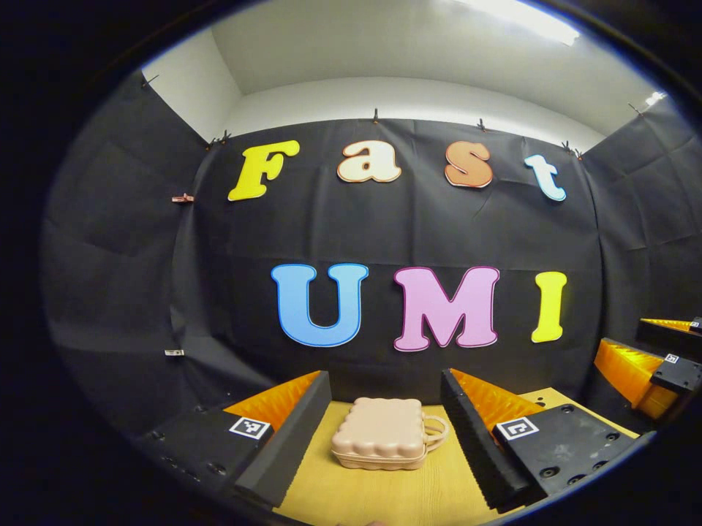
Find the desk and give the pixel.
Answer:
(387, 497)

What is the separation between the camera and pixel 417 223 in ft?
2.533

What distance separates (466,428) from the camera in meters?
0.077

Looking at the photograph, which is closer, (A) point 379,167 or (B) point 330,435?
(B) point 330,435

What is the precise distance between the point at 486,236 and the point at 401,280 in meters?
0.358

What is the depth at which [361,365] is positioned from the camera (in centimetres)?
75.4

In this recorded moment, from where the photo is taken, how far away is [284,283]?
79.5cm

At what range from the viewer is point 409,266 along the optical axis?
74.1 centimetres

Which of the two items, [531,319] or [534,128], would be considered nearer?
[531,319]

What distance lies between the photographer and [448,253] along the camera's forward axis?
73.4 centimetres

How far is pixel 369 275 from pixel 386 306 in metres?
0.126

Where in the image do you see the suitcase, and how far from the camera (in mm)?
(380,442), 370 mm

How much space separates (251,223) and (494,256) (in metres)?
0.898

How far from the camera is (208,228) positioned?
88.6cm

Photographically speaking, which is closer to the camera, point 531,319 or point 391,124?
point 531,319

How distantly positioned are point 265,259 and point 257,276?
0.258ft

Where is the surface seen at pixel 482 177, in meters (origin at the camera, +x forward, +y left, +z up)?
(0.794, -0.517, 0.402)

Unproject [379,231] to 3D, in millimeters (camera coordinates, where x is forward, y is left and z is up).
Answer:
(781, -92, 121)

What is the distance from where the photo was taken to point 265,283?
81.7 centimetres
